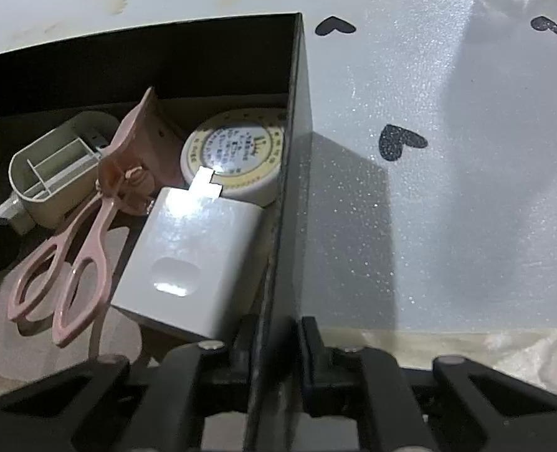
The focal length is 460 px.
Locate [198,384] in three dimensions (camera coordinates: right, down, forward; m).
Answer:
(-0.014, 0.029, 0.079)

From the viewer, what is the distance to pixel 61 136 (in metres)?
0.22

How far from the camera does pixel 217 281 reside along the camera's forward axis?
15.3 centimetres

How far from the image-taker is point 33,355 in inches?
6.91

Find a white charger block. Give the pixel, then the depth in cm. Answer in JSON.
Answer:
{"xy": [191, 254], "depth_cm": 15.9}

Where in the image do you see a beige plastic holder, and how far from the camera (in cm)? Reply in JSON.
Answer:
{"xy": [54, 167], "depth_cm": 21.8}

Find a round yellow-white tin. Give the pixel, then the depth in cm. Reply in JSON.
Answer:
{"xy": [235, 155], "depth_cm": 20.1}

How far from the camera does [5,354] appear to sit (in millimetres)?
177

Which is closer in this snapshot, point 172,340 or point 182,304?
point 182,304

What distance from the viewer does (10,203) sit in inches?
7.92

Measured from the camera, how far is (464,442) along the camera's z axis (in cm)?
6.5

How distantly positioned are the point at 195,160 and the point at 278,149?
0.123 ft

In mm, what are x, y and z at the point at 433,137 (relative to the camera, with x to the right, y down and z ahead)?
(77, -44, 220)

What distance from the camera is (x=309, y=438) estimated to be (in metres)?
0.14

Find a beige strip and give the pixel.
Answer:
(490, 354)

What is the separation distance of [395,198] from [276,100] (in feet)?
0.24

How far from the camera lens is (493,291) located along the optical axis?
17.0 cm

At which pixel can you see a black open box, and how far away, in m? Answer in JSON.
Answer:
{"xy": [124, 38], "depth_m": 0.192}

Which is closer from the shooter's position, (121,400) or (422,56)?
(121,400)

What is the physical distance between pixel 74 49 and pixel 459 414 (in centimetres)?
21.6

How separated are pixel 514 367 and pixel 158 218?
0.14 meters

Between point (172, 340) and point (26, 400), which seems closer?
point (26, 400)
